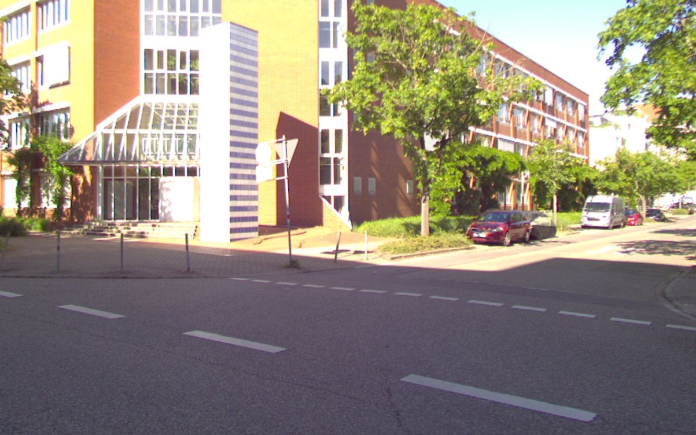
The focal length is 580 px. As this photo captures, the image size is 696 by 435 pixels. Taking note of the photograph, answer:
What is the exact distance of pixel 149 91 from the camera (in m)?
32.7

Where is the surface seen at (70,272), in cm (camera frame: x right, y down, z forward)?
(-672, 129, 1352)

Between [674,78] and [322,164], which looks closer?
[674,78]

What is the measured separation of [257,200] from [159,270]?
9.39 metres

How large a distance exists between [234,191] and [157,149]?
42.4ft

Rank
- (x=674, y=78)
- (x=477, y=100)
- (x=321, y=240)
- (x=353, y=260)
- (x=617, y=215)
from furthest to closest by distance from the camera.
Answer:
1. (x=617, y=215)
2. (x=321, y=240)
3. (x=477, y=100)
4. (x=353, y=260)
5. (x=674, y=78)

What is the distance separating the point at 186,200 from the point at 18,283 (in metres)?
18.2

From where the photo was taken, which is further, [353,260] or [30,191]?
[30,191]

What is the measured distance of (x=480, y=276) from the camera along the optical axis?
1393cm

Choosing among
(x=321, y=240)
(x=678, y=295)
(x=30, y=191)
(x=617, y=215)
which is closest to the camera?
(x=678, y=295)

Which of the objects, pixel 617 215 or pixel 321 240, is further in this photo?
pixel 617 215

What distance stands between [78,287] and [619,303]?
32.5 feet

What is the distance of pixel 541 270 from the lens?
50.9 ft

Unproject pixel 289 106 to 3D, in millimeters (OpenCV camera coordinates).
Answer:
(-2890, -5291, 27939)

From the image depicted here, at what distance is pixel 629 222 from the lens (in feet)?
175

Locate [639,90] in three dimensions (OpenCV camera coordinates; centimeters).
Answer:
(725, -310, 1497)

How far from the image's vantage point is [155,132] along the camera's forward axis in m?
30.6

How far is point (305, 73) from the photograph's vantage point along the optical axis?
1105 inches

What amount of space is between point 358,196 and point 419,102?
546 inches

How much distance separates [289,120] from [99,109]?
10849 mm

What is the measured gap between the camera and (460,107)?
22.2 metres

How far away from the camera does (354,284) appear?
12.3 meters

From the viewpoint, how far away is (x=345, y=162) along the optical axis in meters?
28.6
